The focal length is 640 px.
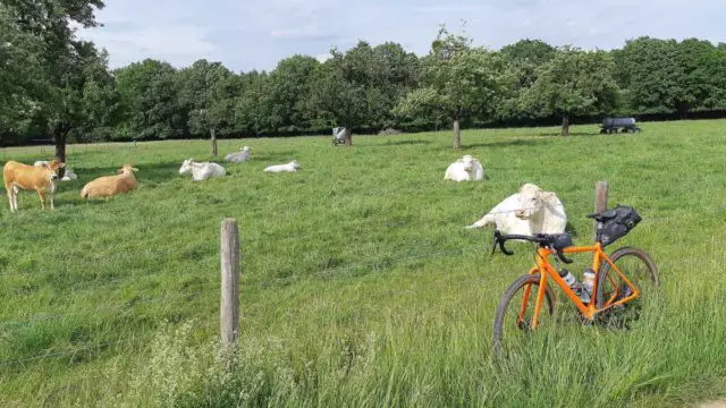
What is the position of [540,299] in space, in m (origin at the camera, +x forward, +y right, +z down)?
(4.95, 1.38, 0.74)

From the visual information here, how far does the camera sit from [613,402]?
4004mm

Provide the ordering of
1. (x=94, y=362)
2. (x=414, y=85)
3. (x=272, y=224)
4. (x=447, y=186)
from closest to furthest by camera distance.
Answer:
(x=94, y=362) < (x=272, y=224) < (x=447, y=186) < (x=414, y=85)

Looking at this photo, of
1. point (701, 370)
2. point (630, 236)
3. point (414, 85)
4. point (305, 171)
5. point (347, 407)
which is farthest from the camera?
point (414, 85)

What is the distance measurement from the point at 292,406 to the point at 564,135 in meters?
42.3

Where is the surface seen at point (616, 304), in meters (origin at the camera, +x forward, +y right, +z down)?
(5.56, 2.21, 0.87)

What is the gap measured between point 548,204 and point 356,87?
110 feet

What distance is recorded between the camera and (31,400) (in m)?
4.18

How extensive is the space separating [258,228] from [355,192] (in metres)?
4.87

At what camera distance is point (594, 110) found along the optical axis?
4538cm

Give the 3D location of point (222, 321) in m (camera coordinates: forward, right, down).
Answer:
(4.35, -0.95, 0.80)

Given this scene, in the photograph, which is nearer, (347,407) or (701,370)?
(347,407)

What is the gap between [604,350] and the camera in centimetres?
447

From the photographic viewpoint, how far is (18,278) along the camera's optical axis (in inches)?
344

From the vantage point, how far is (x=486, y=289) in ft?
21.5

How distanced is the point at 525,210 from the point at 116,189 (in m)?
11.8

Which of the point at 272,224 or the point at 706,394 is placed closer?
the point at 706,394

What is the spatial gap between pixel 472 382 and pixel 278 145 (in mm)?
42317

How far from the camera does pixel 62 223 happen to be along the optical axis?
12930 mm

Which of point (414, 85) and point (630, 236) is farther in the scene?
point (414, 85)

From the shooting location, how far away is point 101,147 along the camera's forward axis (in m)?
54.7

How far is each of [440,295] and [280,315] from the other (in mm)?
1731

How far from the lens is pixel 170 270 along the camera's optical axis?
30.6 feet
